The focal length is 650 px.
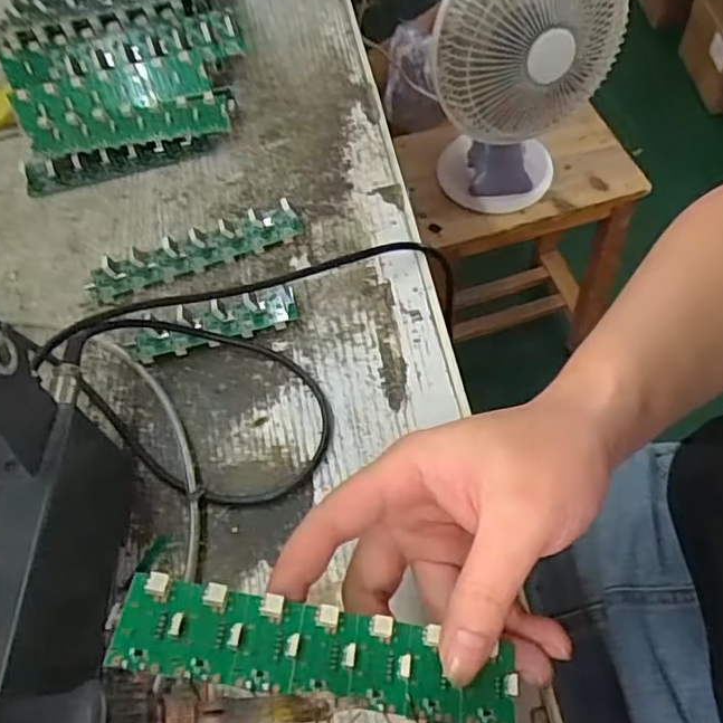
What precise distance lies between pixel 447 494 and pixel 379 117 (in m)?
0.321

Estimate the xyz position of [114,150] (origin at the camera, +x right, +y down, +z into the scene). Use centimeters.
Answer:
(-17.3, -14.8, 47.0)

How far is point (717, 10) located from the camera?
4.275ft

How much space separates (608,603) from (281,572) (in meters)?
0.244

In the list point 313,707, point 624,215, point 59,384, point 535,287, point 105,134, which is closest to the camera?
point 313,707

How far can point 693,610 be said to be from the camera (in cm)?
38.3

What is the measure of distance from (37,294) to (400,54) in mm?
931

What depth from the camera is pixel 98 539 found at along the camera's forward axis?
33.4 centimetres

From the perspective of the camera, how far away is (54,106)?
0.479 meters

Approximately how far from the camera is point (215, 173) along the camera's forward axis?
467 millimetres

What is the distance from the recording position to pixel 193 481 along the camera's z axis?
1.094 ft

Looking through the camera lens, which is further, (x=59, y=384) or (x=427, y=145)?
(x=427, y=145)

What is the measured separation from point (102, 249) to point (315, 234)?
0.472 feet

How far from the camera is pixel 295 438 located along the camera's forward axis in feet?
1.145

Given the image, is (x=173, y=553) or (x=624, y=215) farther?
(x=624, y=215)

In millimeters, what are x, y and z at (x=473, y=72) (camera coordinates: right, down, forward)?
(108, -280, 639)

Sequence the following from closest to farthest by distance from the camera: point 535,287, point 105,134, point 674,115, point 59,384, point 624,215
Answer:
point 59,384 < point 105,134 < point 624,215 < point 535,287 < point 674,115

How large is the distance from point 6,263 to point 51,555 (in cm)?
22.0

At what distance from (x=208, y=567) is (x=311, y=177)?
0.878 ft

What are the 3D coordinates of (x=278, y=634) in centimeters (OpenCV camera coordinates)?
(-2.9, 9.4, 22.4)

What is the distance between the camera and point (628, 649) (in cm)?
37.4

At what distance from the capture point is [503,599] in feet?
0.727

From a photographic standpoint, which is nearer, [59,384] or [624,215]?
[59,384]
